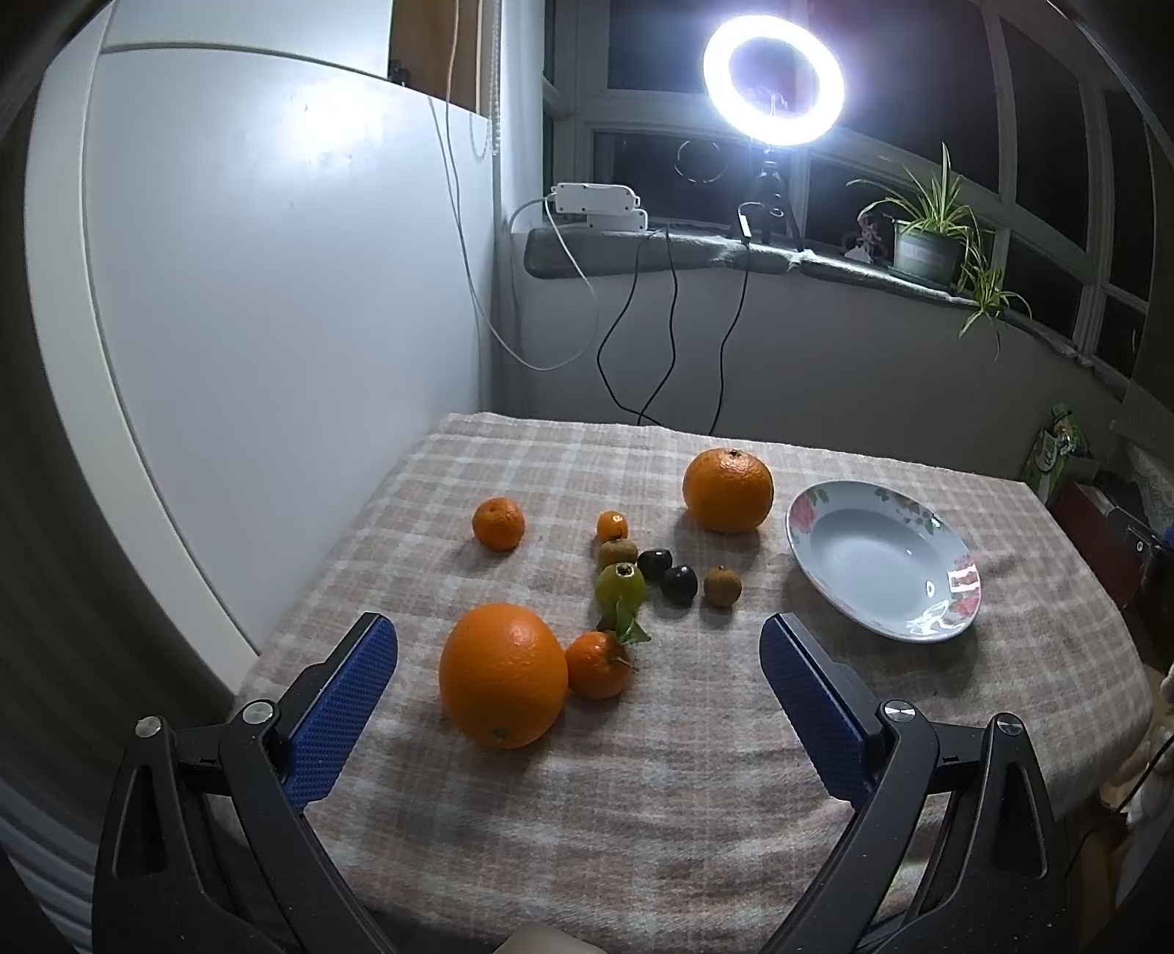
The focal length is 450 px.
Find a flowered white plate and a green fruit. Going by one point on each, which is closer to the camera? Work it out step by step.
Flowered white plate: at (886, 561), depth: about 30.7 cm
Green fruit: at (621, 584), depth: about 27.7 cm
Depths: 27.7 < 30.7
Closer: green fruit
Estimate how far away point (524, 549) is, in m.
0.33
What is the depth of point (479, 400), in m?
0.68
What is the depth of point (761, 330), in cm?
65.5
